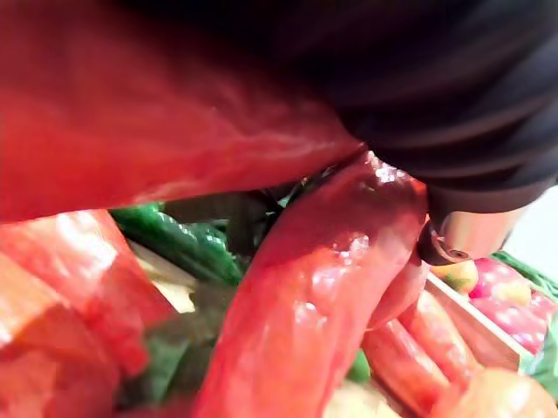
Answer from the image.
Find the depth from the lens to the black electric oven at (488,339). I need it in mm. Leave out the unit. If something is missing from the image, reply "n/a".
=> n/a
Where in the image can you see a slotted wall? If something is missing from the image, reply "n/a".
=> n/a
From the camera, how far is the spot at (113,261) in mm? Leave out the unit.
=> 98
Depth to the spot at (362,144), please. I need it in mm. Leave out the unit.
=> 74
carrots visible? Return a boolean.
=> true
